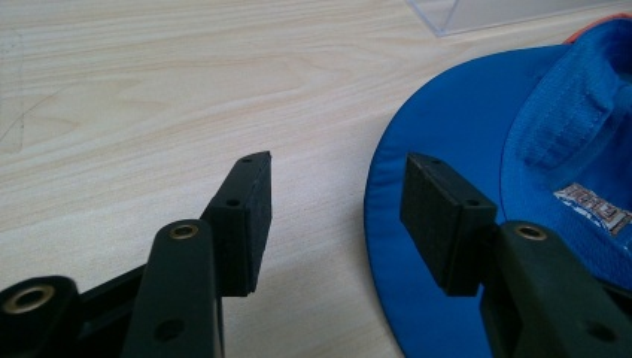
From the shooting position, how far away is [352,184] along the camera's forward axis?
15.2 cm

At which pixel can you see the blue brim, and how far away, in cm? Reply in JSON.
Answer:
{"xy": [440, 149], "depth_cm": 13.3}

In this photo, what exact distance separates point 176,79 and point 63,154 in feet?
0.213

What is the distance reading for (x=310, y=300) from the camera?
0.124 m

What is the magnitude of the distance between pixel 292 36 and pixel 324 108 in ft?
0.204

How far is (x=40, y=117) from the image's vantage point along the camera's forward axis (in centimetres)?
15.2

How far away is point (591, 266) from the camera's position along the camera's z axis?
0.132 meters

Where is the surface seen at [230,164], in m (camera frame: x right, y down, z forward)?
(-0.039, -0.006, 0.151)

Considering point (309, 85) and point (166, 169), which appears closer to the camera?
point (166, 169)

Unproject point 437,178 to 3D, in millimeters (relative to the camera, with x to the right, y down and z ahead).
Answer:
(34, 0, 88)

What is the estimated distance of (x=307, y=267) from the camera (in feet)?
0.427

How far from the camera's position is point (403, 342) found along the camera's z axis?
0.117 metres

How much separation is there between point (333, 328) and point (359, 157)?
80 mm

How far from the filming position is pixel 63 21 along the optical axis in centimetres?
18.9

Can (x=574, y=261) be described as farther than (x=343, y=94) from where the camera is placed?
No

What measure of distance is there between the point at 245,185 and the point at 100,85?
133 millimetres

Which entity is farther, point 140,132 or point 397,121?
point 140,132

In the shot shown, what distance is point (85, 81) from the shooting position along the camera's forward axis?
168 millimetres
